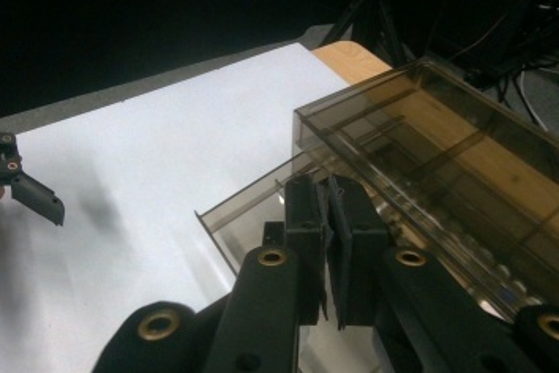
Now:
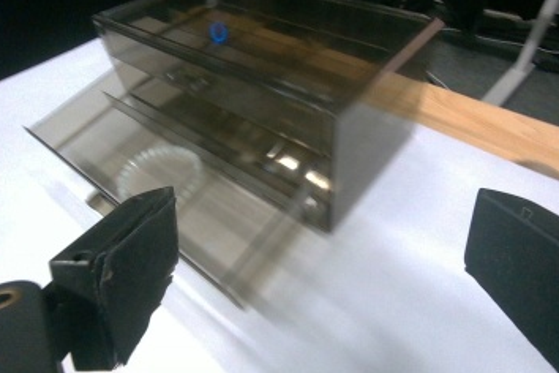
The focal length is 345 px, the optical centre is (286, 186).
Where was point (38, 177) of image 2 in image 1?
[183, 242]
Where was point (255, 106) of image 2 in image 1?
hidden
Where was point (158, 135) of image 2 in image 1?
hidden
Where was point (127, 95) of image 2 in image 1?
[292, 180]
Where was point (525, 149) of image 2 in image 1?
out of view
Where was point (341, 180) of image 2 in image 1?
out of view
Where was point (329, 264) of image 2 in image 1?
out of view
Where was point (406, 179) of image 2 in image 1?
out of view
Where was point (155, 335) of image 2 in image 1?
out of view
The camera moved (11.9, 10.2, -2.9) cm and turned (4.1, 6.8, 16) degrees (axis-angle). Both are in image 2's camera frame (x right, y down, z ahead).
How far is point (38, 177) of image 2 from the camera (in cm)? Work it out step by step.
In image 1: (183, 242)
Lens distortion: small
Without the rotation = (183, 242) rotated by (-4.1, -6.8, -16) degrees = (159, 304)
Shift in y = 304 - 177 = 127 px
Pixels from centre = 304 - 186 = 118 px
Depth = (focal length * move down - pixels from centre * move ahead) / shift = (345 * 10.2 - 118 * (-2.9)) / 127 = (3519 - (-342.2)) / 127 = 3861.2 / 127 = 30.4 cm
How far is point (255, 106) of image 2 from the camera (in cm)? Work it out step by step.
In image 1: hidden, so can't triangulate
Depth ~ 20.9 cm
